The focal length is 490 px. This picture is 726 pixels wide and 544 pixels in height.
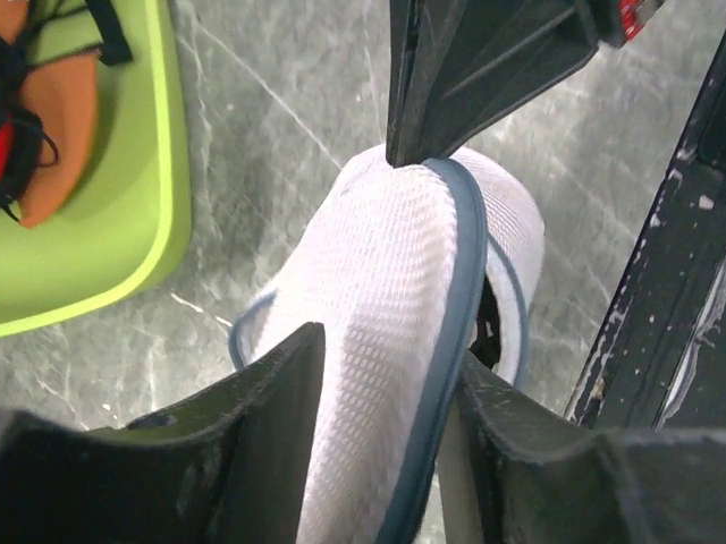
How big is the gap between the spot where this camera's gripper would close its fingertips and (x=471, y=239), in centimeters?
4.2

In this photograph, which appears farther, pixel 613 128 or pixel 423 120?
pixel 613 128

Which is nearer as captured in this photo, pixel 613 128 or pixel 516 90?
pixel 516 90

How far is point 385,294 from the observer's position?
14.4cm

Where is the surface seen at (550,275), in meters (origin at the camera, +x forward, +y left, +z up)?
(0.368, -0.145, -0.003)

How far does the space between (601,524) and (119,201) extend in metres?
0.447

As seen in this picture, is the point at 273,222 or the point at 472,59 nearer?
the point at 472,59

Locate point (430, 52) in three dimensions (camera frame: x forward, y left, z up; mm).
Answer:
(145, -20, 65)

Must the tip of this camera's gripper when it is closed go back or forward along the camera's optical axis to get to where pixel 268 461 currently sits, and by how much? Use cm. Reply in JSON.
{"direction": "back", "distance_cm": 6.6}

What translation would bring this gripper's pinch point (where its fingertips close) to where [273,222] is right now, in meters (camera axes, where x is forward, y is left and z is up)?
(0.252, 0.075, 0.058)

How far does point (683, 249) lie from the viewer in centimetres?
35.7

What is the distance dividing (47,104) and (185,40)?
0.401 feet

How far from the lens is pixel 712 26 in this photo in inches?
14.87

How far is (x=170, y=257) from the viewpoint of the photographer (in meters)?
0.354

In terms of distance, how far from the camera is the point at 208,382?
39.1 centimetres

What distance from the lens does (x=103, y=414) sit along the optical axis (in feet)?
1.304

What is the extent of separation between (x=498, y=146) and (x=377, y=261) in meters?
0.273

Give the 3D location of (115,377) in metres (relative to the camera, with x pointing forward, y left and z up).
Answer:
(0.400, 0.196, -0.084)

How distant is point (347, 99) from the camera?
1.337 feet

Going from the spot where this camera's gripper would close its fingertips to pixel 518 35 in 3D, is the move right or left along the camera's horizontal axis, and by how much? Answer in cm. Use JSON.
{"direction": "right", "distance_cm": 4.5}

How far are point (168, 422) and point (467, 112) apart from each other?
0.140 meters

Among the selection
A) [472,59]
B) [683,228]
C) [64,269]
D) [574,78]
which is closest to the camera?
[472,59]

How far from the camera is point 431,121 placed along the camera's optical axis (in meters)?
0.166

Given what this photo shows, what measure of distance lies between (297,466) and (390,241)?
0.238ft

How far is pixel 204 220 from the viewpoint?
0.408 metres

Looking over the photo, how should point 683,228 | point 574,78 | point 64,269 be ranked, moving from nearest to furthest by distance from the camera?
point 683,228, point 574,78, point 64,269

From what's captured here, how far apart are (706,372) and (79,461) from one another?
412mm
